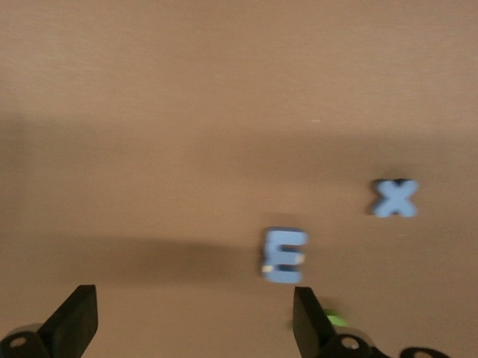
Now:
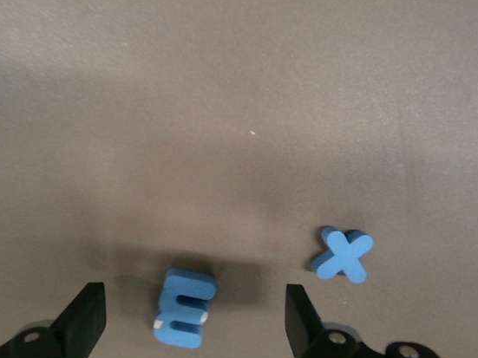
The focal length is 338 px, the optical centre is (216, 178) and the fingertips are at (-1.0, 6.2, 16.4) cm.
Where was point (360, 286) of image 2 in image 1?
[412, 220]
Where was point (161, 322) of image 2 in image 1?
[268, 266]
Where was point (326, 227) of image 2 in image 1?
[378, 180]
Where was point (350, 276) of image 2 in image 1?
[404, 213]
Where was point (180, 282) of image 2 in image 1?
[277, 235]
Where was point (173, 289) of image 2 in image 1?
[273, 241]
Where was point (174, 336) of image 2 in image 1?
[279, 276]
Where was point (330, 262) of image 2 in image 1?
[386, 205]
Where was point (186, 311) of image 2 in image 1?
[286, 256]
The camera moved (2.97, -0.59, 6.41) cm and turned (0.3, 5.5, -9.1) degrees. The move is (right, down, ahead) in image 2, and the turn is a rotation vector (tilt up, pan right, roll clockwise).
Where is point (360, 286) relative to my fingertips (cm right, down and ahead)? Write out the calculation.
Same point in image 1: (412, 220)
Lens distortion: small
With the camera's turn undone = (412, 220) rotated by (-0.3, -5.5, 9.1) degrees = (362, 246)
Shift in y = 246 − 286 = -40 px
Pixels from centre = 246 − 178 = 68 px
Depth = (focal length × move down − pixels from centre × move ahead) ÷ shift = (338 × (-0.59) − 68 × 6.41) ÷ (-40) = (-199.42 − 435.88) ÷ (-40) = -635.3 ÷ (-40) = 15.9 cm
Right of the camera = (x − centre x) × depth ÷ focal length = (360 − 216) × 15.9 ÷ 338 = 6.8 cm
Down from the camera = (y − centre y) × depth ÷ focal length = (286 − 178) × 15.9 ÷ 338 = 5.1 cm
Offset = (right, down, depth) − fingertips = (6.8, 5.1, 15.9) − (-1.0, 6.2, 16.4) = (7.8, -1.1, -0.5) cm
Would the fingertips close on that exact spot? no
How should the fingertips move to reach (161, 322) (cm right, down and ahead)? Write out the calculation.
Same point in image 1: (268, 266)
Lens distortion: small
With the camera's turn undone = (268, 266) rotated by (-0.3, -5.5, 9.1) degrees = (221, 272)
Shift in x = 221 − 161 = 60 px
Pixels from centre = 221 − 216 = 5 px
Depth = (focal length × move right − pixels from centre × move ahead) ÷ shift = (338 × 2.97 − 5 × 6.41) ÷ 60 = (1003.86 − 32.05) ÷ 60 = 971.81 ÷ 60 = 16.2 cm
Right of the camera = (x − centre x) × depth ÷ focal length = (161 − 216) × 16.2 ÷ 338 = -2.6 cm
Down from the camera = (y − centre y) × depth ÷ focal length = (322 − 178) × 16.2 ÷ 338 = 6.9 cm
Offset = (right, down, depth) − fingertips = (-2.6, 6.9, 16.2) − (-1.0, 6.2, 16.4) = (-1.6, 0.7, -0.2) cm
Would the fingertips close on that exact spot? yes
